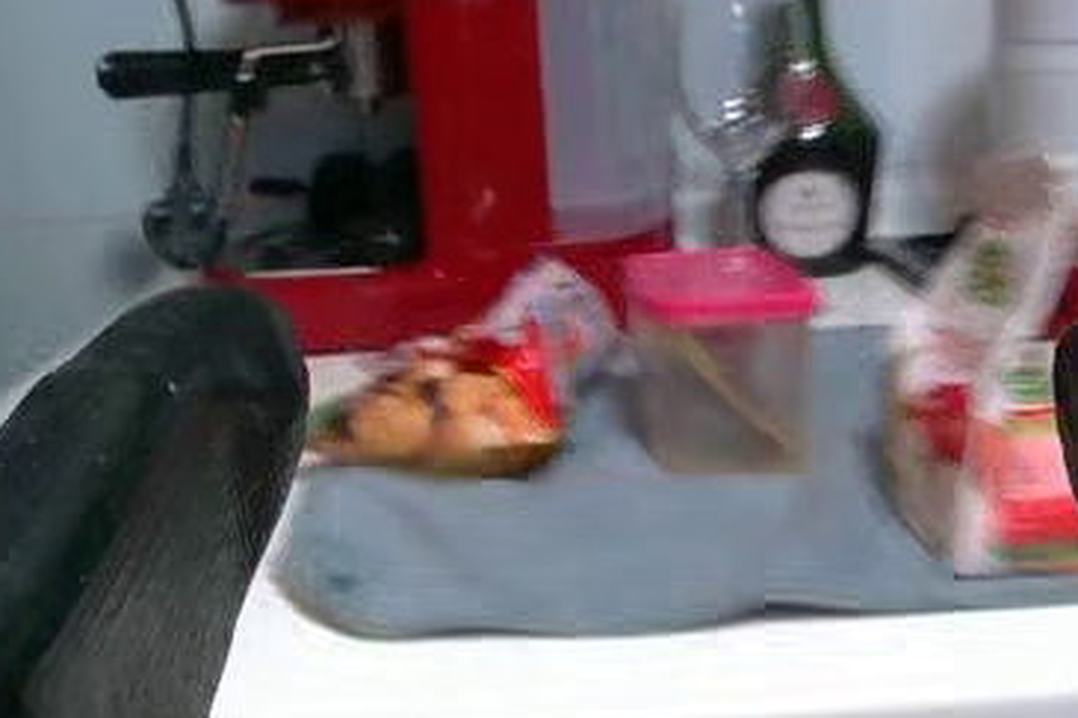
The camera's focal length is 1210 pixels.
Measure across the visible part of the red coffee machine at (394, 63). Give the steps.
Physical span ≈ 32.1 cm
Opposite edges: (101, 61), (668, 66)
Span in the image = √((668 - 101)² + (66 - 61)²) = 567 px
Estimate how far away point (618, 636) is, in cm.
32.3
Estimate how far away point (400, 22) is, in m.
0.661
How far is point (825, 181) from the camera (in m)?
0.720
